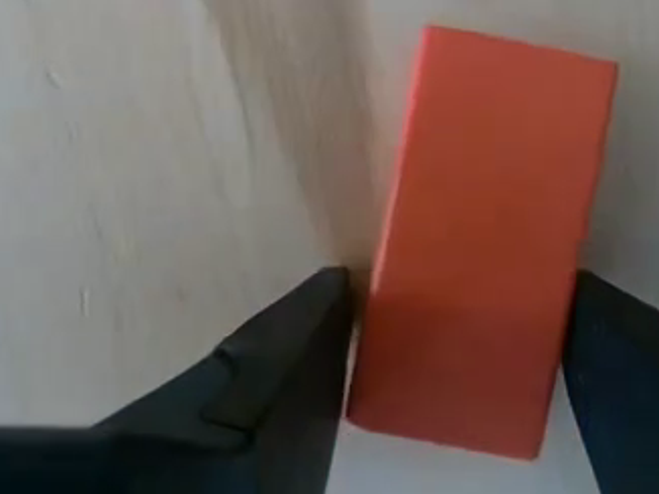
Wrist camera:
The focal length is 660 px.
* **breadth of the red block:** 3 cm
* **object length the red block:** 6 cm
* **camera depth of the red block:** 9 cm
